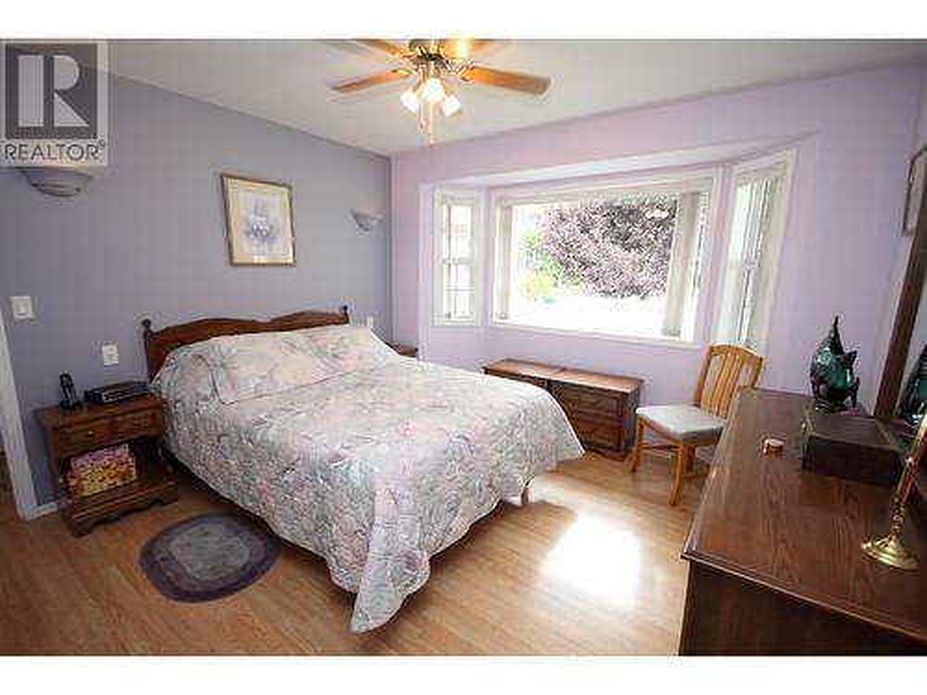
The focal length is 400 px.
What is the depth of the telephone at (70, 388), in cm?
211.3
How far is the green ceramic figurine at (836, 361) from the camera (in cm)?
153.3
